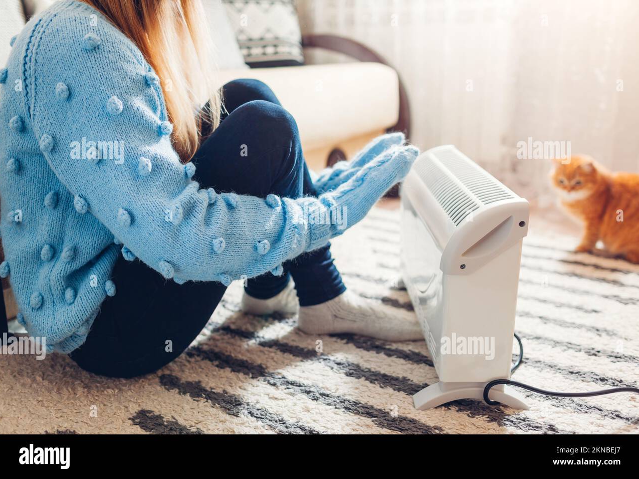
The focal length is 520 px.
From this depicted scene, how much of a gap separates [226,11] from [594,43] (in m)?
1.24

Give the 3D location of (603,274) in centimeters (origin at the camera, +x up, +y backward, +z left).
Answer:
(-8, -123, -67)

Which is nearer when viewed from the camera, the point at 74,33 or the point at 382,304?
the point at 74,33

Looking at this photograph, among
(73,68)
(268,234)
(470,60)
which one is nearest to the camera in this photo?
(73,68)

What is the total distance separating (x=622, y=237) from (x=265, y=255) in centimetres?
102

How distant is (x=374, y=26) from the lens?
6.67 feet

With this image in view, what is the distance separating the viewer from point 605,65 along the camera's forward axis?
1709mm

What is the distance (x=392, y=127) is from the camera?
2.06 meters

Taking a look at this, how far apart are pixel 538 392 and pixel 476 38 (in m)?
1.49

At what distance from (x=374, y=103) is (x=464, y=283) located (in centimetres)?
119

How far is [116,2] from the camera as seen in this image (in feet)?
2.03

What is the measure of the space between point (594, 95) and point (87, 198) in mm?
1720

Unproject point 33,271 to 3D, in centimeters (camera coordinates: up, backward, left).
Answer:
(-4, -66, 37)

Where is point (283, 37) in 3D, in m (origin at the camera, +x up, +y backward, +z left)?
(0.74, -1.90, 0.13)

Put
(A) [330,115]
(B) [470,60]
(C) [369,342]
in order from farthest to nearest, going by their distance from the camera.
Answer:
(B) [470,60] > (A) [330,115] > (C) [369,342]

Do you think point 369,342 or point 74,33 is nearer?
point 74,33

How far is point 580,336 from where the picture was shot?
95cm

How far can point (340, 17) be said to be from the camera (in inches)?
82.2

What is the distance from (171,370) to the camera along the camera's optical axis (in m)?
0.86

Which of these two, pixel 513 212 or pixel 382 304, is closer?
pixel 513 212

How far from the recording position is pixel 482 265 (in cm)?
69

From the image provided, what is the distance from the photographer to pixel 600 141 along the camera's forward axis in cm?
178

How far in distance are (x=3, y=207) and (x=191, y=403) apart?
1.24 feet
